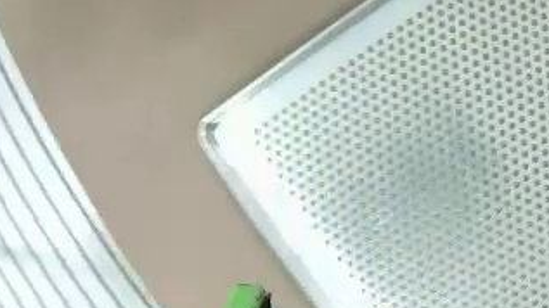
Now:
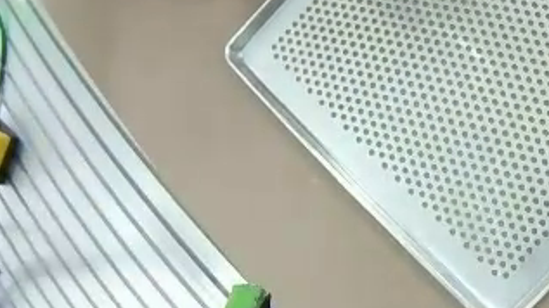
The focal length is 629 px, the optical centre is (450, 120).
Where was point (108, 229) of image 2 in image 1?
[35, 224]
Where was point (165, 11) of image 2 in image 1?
[129, 49]
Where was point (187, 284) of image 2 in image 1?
[118, 300]
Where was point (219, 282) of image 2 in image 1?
out of view
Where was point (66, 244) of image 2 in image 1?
out of view
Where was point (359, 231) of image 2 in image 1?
out of view
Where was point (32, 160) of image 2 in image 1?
out of view
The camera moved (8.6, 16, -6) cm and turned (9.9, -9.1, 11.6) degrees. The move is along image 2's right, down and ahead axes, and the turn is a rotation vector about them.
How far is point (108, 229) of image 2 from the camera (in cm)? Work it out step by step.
Same point in image 1: (35, 224)
Lens distortion: too large to triangulate
Depth ≈ 64.3 cm
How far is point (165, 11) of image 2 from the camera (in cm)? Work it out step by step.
Same point in image 1: (129, 49)
Lens distortion: too large to triangulate
Depth ≈ 50.9 cm
